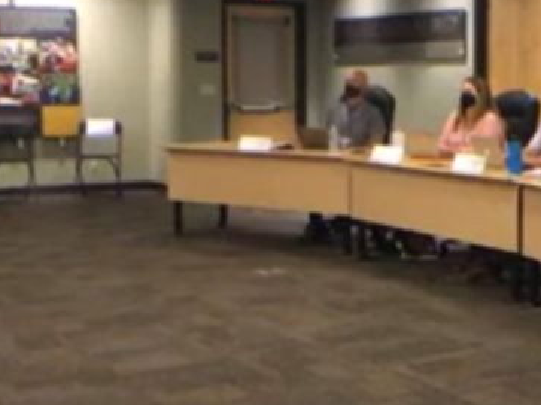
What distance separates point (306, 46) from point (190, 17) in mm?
1514

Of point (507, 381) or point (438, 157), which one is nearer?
point (507, 381)

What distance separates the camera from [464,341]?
17.1ft

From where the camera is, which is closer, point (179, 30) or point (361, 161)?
point (361, 161)

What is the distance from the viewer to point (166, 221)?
9823 mm

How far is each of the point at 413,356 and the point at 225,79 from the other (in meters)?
7.91

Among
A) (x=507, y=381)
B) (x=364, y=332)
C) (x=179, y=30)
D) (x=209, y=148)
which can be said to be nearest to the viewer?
(x=507, y=381)

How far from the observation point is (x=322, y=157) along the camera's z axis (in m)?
7.72

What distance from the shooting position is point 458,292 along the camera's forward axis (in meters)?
6.33

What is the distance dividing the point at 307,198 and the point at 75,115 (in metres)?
4.83

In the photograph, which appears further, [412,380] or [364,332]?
[364,332]

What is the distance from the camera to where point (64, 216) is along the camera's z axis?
1022 cm

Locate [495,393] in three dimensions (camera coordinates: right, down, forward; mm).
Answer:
(836, 712, 4351)

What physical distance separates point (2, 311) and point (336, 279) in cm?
188

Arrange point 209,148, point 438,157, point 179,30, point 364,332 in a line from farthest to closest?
point 179,30 → point 209,148 → point 438,157 → point 364,332

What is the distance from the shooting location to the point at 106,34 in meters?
12.4

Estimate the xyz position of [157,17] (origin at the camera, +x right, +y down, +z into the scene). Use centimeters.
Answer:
(-117, -193, 1247)

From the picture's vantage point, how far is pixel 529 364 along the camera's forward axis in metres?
4.78

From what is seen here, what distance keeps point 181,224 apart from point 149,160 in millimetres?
3934

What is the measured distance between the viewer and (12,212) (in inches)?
416

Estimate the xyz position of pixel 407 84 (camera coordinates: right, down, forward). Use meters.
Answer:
(1.32, -1.14, 11.39)

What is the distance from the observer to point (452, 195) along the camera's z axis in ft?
21.2

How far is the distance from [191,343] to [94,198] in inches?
262
